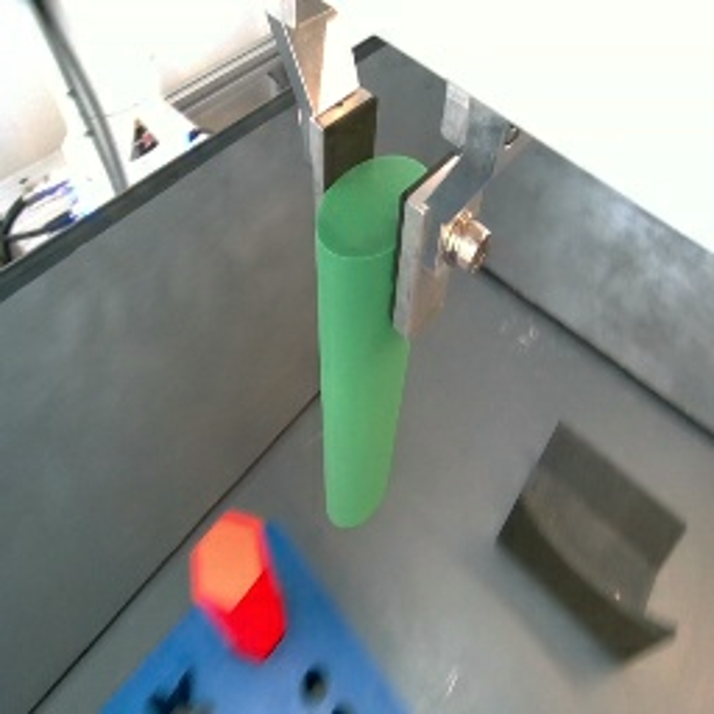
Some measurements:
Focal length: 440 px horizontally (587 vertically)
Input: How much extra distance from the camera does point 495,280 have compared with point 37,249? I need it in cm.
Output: 22.5 centimetres
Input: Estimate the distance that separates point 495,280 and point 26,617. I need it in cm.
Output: 54.9 centimetres
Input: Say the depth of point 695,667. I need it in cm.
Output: 35.6 centimetres
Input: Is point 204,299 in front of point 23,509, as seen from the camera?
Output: No
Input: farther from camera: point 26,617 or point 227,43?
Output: Point 227,43
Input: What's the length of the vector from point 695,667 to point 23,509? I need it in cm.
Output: 54.6 centimetres
